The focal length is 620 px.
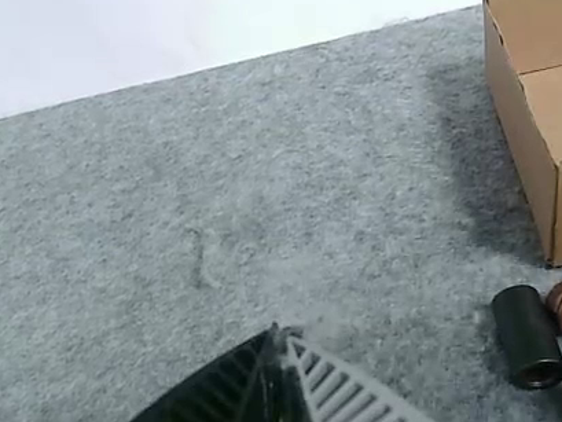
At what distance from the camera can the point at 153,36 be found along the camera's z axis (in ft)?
1.50

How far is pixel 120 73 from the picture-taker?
47.6 cm

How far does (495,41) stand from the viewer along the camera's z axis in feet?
1.00

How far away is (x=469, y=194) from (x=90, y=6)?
30.1 cm

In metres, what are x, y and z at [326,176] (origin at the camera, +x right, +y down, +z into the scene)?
(0.024, -0.018, 0.330)

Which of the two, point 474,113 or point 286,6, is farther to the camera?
point 286,6

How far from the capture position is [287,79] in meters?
0.42

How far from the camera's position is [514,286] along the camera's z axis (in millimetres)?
223

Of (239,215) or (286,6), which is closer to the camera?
(239,215)

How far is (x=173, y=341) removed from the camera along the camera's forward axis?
0.27m

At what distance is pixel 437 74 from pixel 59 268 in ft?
0.80

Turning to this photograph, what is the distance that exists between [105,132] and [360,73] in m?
0.18

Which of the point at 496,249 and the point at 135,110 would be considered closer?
the point at 496,249

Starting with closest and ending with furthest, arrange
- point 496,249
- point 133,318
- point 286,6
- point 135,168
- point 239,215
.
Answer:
1. point 496,249
2. point 133,318
3. point 239,215
4. point 135,168
5. point 286,6

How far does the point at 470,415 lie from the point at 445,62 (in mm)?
241

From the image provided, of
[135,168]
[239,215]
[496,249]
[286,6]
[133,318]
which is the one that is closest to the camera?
[496,249]

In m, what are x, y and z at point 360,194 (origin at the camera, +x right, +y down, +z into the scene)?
(0.040, -0.008, 0.311)

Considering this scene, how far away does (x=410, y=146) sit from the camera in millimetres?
329

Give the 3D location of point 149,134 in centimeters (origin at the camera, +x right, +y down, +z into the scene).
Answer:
(-8.7, -5.0, 41.9)

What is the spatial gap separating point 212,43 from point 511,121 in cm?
24.5

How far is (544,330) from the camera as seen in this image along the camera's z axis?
20.7 centimetres

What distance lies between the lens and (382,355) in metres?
0.23

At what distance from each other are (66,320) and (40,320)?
0.01 m
